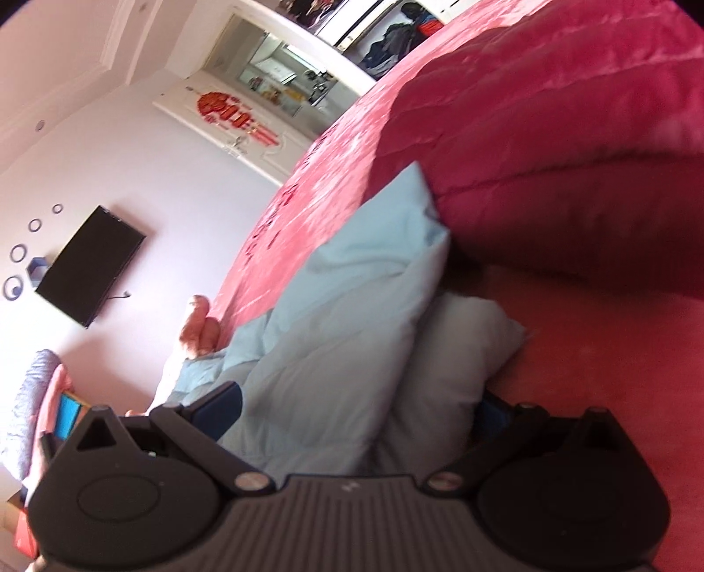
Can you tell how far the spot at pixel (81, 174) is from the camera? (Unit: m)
About 1.51 m.
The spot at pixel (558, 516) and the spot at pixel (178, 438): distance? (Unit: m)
About 0.08 m.
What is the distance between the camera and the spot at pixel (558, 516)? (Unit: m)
About 0.04 m.
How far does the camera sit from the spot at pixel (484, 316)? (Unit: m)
About 0.10 m.
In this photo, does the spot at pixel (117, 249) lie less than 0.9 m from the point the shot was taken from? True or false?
False.
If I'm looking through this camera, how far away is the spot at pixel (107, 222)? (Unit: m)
About 1.52 m.
